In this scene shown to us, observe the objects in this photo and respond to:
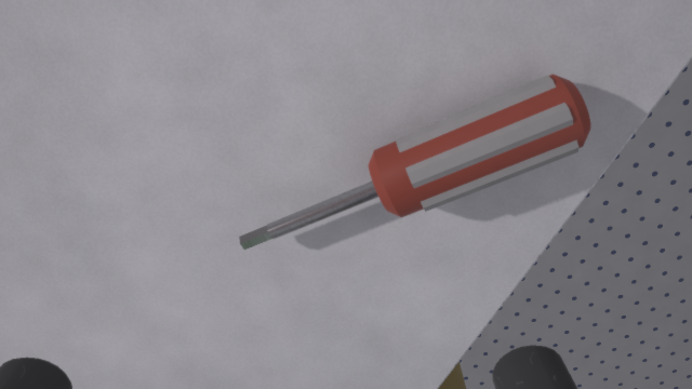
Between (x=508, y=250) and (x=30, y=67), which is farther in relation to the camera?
(x=508, y=250)

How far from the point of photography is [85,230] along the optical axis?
6.47 inches

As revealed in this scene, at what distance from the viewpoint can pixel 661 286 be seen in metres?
1.293

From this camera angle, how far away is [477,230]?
6.48 inches

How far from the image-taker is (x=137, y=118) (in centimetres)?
14.6

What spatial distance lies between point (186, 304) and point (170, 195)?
4.5 cm

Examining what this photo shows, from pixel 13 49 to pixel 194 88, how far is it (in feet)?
0.160

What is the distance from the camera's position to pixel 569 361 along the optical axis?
142.2 cm

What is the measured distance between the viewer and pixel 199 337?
0.614ft

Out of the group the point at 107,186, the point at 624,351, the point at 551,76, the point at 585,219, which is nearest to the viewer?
the point at 551,76

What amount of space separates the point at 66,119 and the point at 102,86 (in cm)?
1.6

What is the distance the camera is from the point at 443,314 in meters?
0.182

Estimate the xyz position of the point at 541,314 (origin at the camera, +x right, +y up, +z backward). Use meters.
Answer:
(0.523, -0.323, -1.338)

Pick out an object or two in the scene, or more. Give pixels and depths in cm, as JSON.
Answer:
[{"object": "screwdriver", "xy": [460, 155], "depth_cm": 12.8}]

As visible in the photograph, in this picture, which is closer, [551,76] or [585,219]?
[551,76]

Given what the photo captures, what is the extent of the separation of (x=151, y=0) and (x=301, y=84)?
0.044 meters

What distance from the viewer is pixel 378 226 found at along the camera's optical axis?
0.164 metres

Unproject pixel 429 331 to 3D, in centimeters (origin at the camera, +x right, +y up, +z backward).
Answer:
(3.1, -5.1, -18.6)
